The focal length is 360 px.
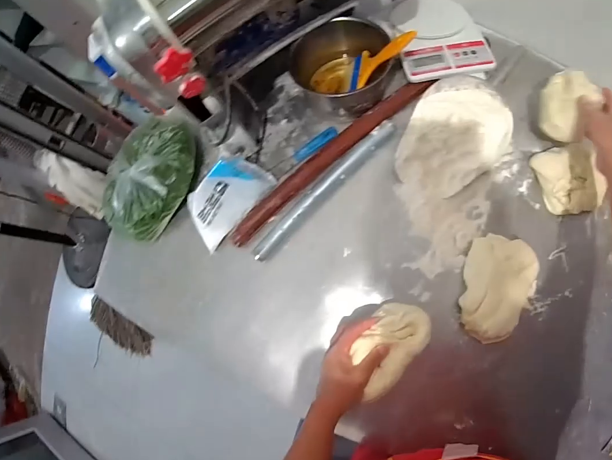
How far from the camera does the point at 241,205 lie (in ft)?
1.806

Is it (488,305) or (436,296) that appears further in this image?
(436,296)

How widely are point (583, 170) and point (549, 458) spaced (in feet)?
1.655

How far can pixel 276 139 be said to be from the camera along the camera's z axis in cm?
59.8

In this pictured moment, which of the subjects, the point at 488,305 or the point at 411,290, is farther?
the point at 411,290

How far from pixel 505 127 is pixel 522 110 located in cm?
10.8

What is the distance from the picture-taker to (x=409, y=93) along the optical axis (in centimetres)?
53.0

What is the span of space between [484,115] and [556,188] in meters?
0.160

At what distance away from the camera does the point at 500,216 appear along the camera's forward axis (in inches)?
19.55

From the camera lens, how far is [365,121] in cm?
53.7

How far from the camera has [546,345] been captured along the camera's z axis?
1.463 ft

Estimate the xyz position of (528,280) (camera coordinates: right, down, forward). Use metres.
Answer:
(0.314, 0.067, 0.430)

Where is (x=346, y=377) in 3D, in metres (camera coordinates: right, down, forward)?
(0.046, 0.183, 0.417)

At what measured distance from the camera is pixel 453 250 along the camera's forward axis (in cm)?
49.7

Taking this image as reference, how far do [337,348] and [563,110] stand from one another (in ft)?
1.521

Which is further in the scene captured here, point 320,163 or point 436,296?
point 320,163

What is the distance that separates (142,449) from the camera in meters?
1.350

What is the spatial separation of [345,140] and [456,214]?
0.206m

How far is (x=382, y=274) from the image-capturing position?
520mm

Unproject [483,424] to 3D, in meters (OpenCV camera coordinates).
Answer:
(0.270, 0.310, 0.448)

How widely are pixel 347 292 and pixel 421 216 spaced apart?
6.38 inches
